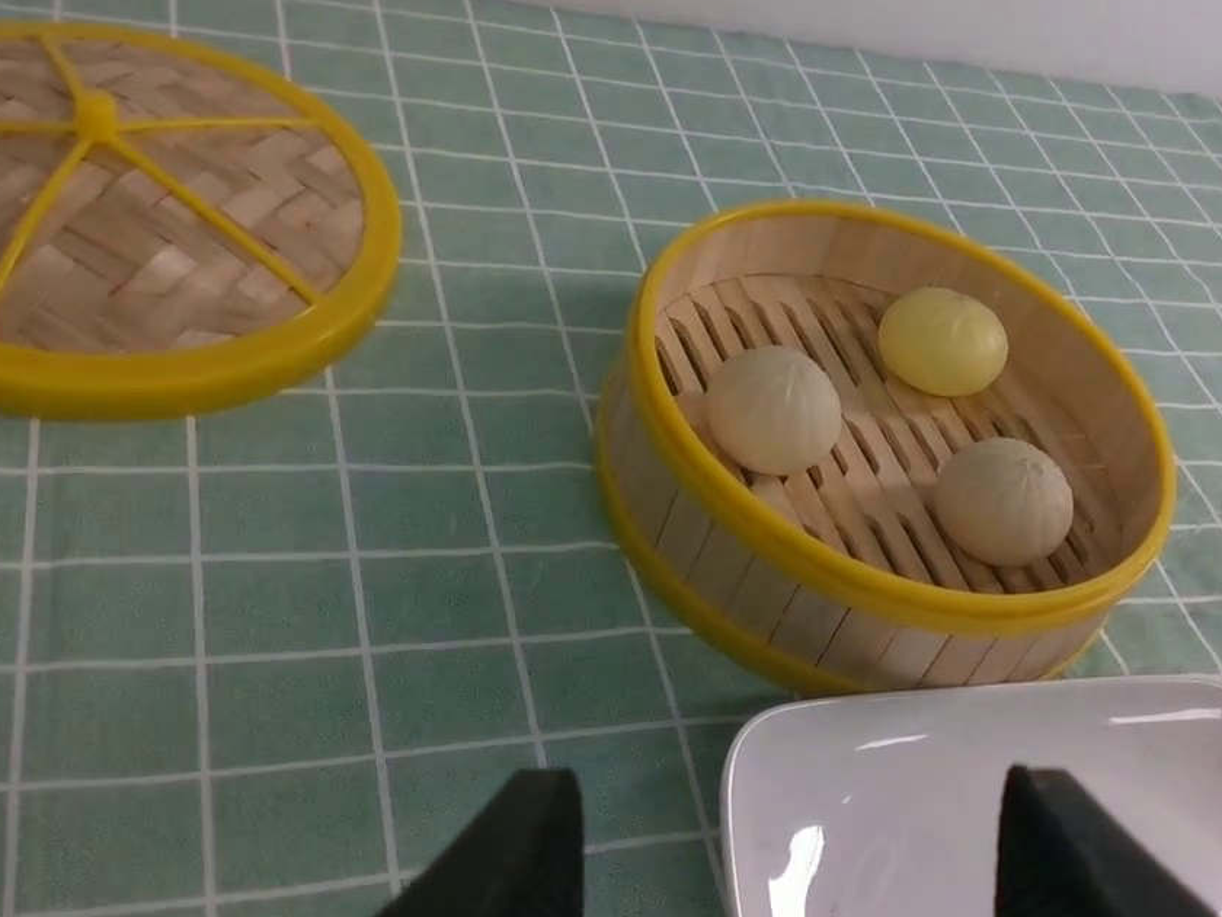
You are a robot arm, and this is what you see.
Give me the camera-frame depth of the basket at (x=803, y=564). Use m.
0.431 metres, roughly.
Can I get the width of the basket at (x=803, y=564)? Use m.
Close to 0.198 metres.
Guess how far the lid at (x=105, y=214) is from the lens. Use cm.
Around 47.7 centimetres.
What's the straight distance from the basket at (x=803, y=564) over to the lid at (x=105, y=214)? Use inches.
Just about 11.2 inches.
